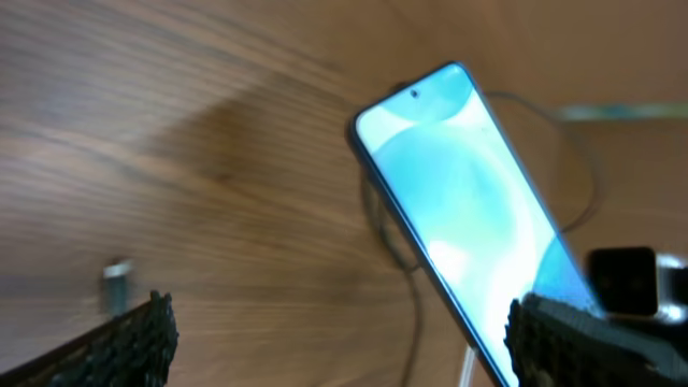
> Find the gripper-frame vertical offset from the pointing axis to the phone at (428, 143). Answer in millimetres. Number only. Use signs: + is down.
-26
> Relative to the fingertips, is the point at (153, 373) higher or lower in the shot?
lower
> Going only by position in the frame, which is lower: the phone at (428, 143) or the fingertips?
the fingertips
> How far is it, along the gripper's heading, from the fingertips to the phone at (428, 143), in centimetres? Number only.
7.1
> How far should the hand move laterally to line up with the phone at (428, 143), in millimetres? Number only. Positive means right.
+36
